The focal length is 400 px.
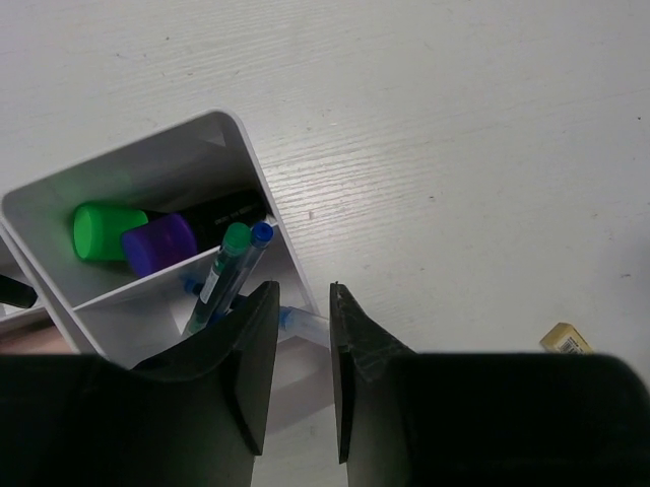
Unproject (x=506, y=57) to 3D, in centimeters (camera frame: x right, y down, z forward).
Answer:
(14.5, -14.6, 30.3)

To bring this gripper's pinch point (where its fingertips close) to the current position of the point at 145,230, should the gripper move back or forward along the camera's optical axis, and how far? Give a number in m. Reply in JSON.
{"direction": "forward", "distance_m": 0.039}

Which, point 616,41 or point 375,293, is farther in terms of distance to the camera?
point 616,41

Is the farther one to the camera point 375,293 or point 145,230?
point 375,293

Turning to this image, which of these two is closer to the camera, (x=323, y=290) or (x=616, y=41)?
(x=323, y=290)

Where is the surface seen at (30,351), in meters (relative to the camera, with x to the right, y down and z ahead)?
(-0.168, 0.061, 0.231)

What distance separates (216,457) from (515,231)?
0.28 m

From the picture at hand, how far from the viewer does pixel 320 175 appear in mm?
289

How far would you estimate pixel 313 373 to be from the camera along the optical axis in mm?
282

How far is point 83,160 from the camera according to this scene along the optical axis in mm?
146

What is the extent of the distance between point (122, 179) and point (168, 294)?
0.12m

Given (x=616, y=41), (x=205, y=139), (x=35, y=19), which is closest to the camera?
(x=205, y=139)

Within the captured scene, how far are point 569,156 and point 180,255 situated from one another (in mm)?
291

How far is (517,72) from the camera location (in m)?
0.30

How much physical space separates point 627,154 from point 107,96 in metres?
0.39

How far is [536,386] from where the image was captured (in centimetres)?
3.3

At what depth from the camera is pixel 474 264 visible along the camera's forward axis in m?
0.29

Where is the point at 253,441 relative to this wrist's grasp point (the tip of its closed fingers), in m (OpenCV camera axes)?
(-0.011, 0.033, -0.047)

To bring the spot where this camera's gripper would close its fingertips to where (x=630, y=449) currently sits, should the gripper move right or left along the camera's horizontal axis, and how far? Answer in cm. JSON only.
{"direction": "right", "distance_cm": 2.9}

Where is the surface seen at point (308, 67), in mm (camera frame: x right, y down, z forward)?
(-7, -132, 292)

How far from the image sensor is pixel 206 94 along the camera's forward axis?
0.29 metres

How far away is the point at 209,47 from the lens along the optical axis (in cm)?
28.8

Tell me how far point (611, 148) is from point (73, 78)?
1.327 feet

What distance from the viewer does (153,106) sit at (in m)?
0.28

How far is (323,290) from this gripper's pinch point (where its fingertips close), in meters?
0.14

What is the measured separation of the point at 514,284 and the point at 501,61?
0.17m

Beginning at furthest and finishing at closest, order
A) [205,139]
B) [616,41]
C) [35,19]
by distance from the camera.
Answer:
1. [616,41]
2. [35,19]
3. [205,139]
